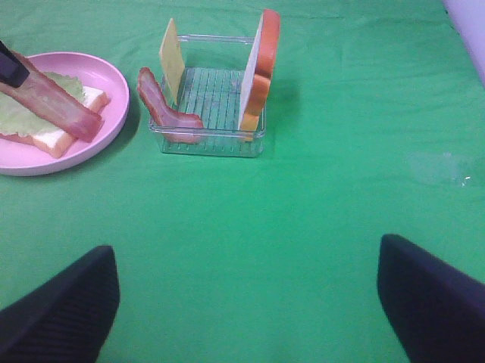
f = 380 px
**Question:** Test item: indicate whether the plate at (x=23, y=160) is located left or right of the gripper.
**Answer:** Left

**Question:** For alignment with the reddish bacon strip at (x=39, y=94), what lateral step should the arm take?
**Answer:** Left 0.220 metres

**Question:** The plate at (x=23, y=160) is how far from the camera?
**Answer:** Roughly 0.439 metres

